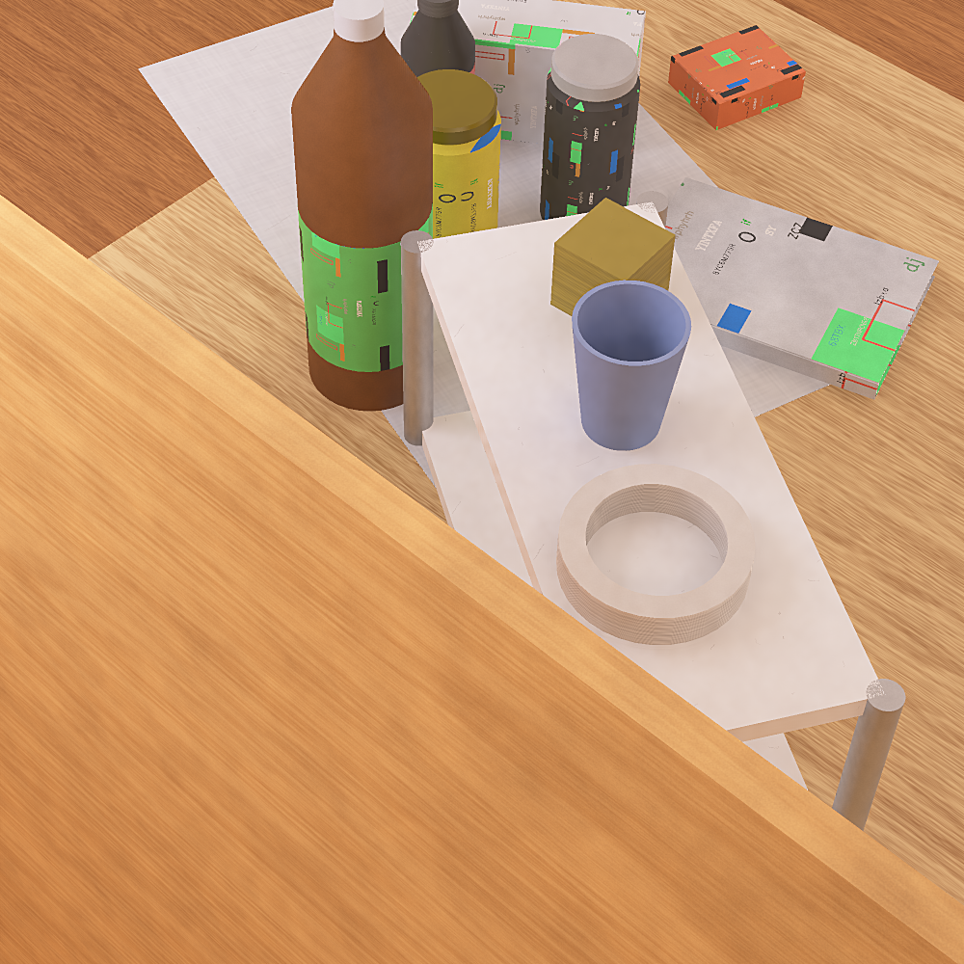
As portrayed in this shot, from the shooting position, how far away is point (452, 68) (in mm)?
1479

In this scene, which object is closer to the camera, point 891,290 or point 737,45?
point 891,290

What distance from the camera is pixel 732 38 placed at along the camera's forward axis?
1.634 m

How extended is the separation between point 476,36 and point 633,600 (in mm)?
627

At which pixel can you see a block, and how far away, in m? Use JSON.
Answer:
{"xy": [609, 254], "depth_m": 1.173}

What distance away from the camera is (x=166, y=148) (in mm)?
2640

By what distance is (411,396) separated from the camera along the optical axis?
4.415 ft

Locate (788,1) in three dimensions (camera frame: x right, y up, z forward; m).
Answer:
(0.436, 0.685, 2.869)

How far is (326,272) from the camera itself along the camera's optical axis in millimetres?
1310

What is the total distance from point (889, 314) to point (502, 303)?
1.196ft

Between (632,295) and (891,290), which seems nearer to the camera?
(632,295)

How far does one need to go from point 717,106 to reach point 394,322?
15.47 inches

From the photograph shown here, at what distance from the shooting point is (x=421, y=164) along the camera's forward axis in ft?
4.125

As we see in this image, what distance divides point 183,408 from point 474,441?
0.510m

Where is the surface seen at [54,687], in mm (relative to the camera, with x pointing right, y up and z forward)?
(-264, -127, 1243)

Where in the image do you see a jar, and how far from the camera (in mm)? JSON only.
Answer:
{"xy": [589, 125], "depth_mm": 1424}

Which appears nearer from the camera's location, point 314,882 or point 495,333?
point 314,882

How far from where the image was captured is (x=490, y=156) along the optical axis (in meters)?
1.406

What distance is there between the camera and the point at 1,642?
4.159ft
